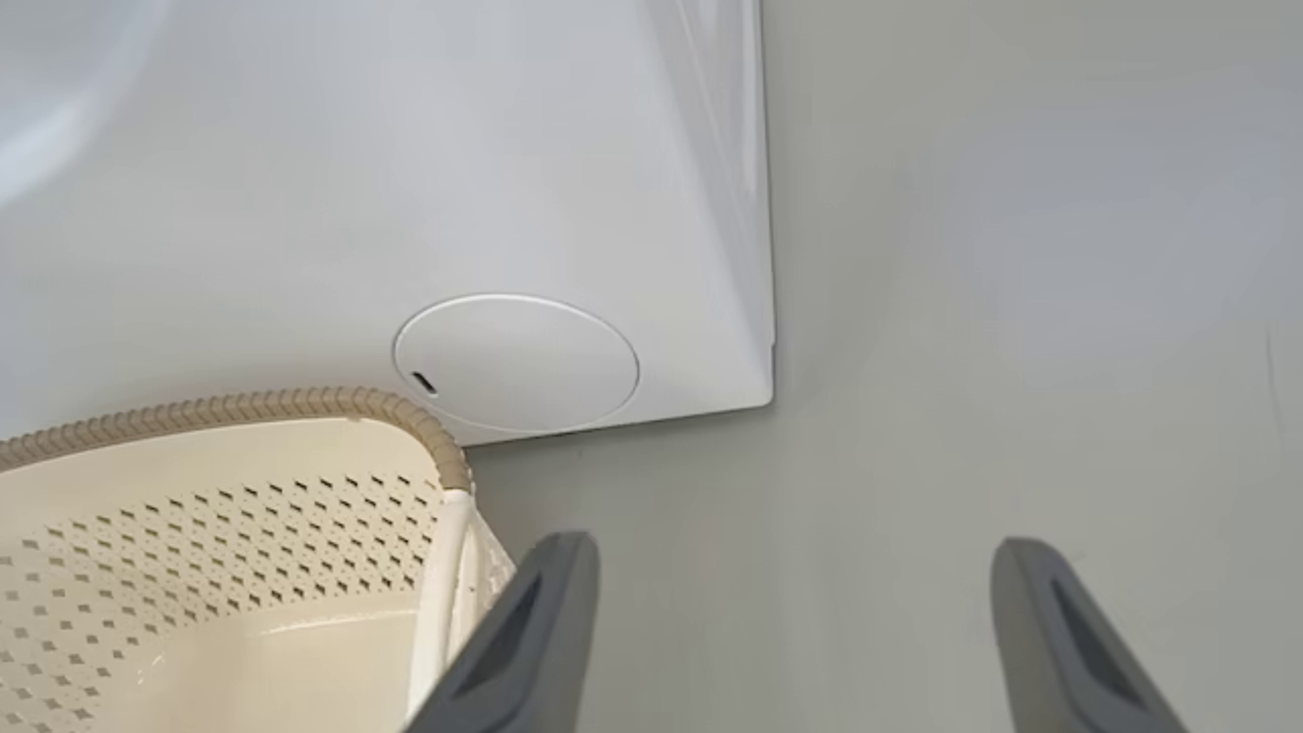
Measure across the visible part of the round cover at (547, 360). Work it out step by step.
True size ≈ 9.9 cm
Opposite edges: (405, 378), (631, 350)
Apparent size = √((631 - 405)² + (378 - 350)²) = 228 px
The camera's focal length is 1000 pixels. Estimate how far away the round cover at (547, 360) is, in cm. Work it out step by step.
Depth = focal length · true size / apparent size = 1000 · 9.9 / 228 = 43.4 cm
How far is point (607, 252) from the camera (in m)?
0.367
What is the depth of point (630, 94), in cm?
30.4
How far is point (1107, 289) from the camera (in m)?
0.468
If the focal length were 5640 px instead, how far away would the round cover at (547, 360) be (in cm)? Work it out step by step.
Depth = focal length · true size / apparent size = 5640 · 9.9 / 228 = 244.9 cm
